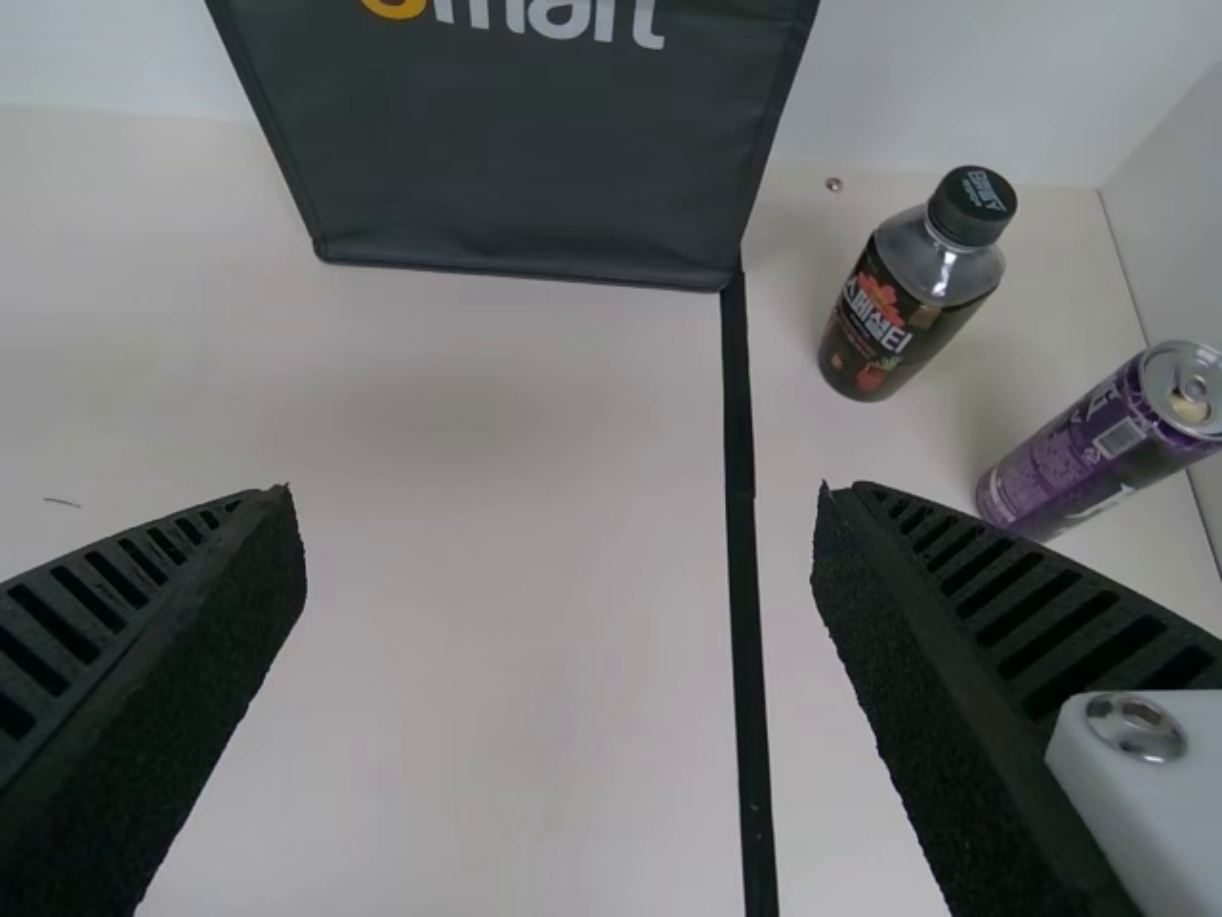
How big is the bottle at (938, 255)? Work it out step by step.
Actual size ~ 16.3 cm
Edges: (827, 378), (1006, 182)
Size in pixels = sqrt((1006 - 827)**2 + (378 - 182)**2) = 265 px
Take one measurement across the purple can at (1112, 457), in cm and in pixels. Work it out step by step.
Actual size ~ 5.4 cm
Edges: (1082, 398), (1130, 492)
Size in pixels = sqrt((1130 - 1082)**2 + (492 - 398)**2) = 106 px
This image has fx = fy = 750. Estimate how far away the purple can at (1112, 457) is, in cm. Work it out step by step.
Distance from the camera = focal length * actual size / size in pixels = 750 * 5.4 / 106 = 38.2 cm
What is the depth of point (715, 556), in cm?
45.7
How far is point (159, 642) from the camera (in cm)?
7.7
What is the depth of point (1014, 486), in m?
0.445
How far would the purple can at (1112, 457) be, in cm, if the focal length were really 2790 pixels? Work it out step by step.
Distance from the camera = focal length * actual size / size in pixels = 2790 * 5.4 / 106 = 142.1 cm
